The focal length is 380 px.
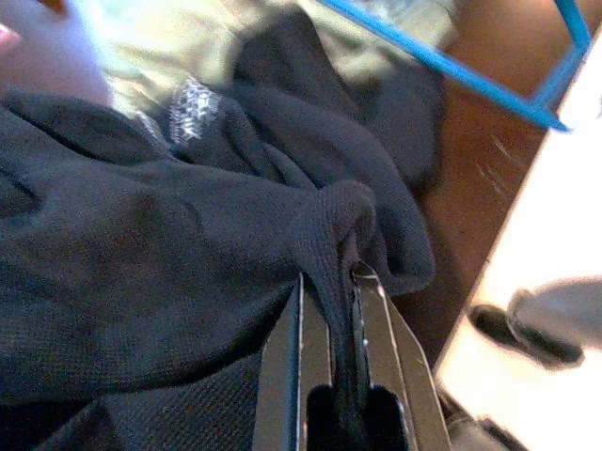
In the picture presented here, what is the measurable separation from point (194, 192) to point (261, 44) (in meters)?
0.10

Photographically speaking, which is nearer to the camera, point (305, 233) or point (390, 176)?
point (305, 233)

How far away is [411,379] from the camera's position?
65 millimetres

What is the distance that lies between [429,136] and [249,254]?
0.13 meters

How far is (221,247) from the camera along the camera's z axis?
11.1 cm

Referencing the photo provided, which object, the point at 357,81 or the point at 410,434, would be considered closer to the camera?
the point at 410,434

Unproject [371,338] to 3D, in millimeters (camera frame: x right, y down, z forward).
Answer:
(13, 21, 71)

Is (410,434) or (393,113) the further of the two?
(393,113)

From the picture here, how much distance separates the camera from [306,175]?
150mm

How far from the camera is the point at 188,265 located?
0.373 feet

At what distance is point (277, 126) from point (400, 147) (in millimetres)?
63

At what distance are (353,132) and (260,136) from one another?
4.0 centimetres

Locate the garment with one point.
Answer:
(170, 255)

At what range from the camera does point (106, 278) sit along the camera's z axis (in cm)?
11.0

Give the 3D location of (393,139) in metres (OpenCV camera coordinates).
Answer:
(0.044, -0.042, 0.187)

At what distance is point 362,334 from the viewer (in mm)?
72

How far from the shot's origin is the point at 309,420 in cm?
6.5

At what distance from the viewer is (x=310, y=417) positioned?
6.5 cm
